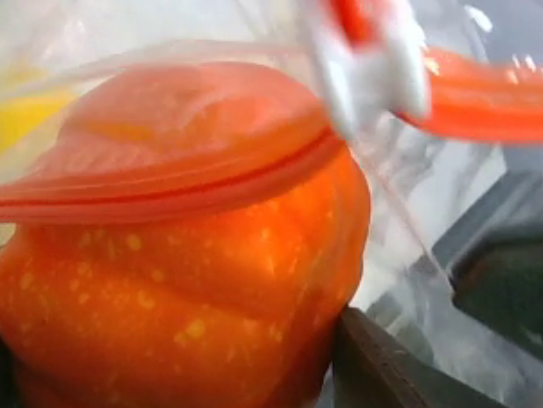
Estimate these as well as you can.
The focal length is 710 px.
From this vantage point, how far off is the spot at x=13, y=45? 12.9 in
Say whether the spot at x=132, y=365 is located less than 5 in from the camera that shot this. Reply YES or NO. YES
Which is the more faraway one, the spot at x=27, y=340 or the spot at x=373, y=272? The spot at x=373, y=272
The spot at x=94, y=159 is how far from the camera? 4.6 in
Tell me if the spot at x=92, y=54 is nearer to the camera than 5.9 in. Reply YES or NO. NO
